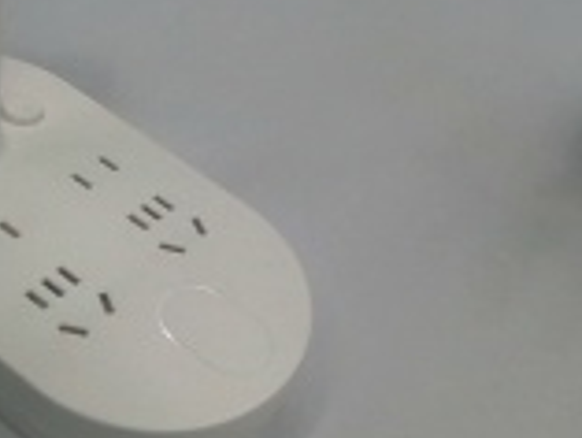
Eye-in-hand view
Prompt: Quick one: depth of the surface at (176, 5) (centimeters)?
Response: 40.0 cm

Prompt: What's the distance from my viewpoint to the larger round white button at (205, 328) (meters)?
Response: 0.231 m

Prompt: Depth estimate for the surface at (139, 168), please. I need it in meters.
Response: 0.269 m

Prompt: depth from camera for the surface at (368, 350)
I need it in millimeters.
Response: 283 mm

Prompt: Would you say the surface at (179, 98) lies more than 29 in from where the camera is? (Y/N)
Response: N

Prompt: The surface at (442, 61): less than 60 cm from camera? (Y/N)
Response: Y

